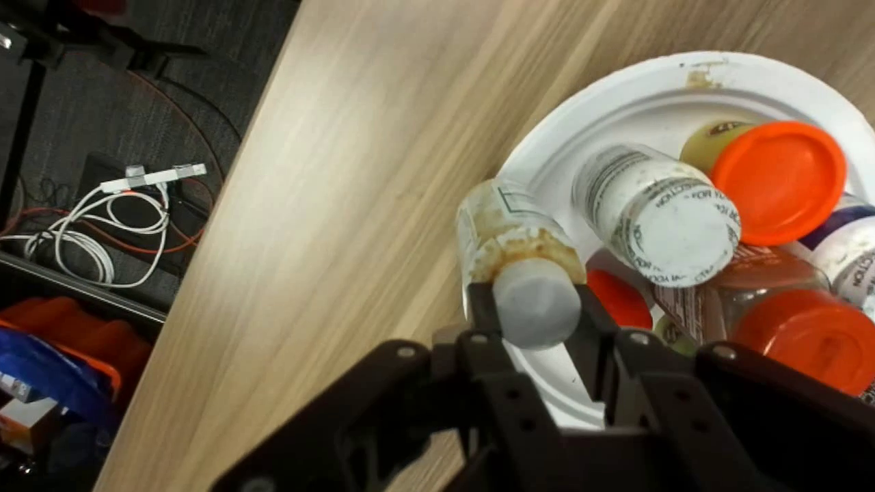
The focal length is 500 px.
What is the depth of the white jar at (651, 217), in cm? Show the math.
Real size ≈ 4.4 cm
Endpoints: (614, 255), (697, 170)
Size in pixels = √((697 - 614)² + (255 - 170)²) = 119 px
Depth = focal length · real size / size in pixels = 500 · 4.4 / 119 = 18.5 cm
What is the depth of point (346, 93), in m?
0.25
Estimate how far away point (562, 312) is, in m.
0.15
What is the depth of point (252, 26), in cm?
122.3
